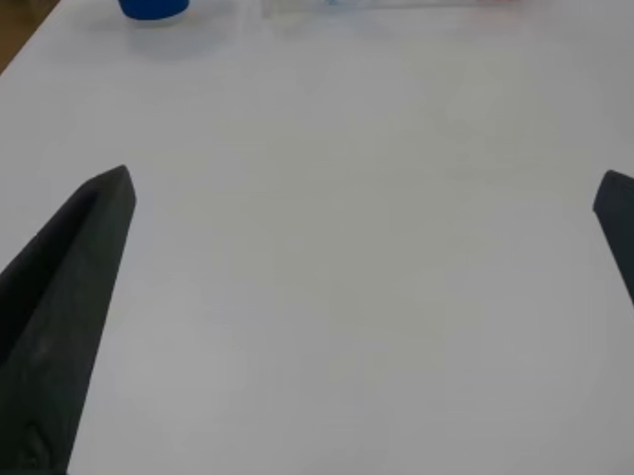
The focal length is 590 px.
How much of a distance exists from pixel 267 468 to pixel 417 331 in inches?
3.50

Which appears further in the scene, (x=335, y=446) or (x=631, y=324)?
(x=631, y=324)

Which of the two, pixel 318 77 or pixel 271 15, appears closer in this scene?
pixel 318 77

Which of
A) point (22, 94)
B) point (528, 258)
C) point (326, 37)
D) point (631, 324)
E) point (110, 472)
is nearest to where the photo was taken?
point (110, 472)

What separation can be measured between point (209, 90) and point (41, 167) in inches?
4.97

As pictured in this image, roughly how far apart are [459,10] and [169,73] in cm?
25.7

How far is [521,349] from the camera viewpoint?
260mm

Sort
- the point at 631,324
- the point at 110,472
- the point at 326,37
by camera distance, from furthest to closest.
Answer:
the point at 326,37
the point at 631,324
the point at 110,472

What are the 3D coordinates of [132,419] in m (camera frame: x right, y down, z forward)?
(-0.075, 0.073, 0.241)

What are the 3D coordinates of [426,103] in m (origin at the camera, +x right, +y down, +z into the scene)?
(0.075, -0.092, 0.402)

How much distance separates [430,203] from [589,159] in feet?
0.355

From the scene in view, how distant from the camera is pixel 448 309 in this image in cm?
27.7

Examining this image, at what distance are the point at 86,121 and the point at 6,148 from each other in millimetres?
53

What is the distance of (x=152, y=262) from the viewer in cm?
30.3

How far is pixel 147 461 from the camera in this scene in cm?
22.9

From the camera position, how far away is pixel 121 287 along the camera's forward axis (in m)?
0.291

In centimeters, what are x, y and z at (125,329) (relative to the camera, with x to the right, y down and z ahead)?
(-8.8, 4.2, 27.3)

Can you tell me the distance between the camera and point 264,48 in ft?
1.525

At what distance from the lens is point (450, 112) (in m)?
0.393

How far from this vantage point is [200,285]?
29.1 centimetres

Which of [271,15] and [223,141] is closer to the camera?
[223,141]

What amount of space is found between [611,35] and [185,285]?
0.395m

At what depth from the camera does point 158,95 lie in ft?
1.373
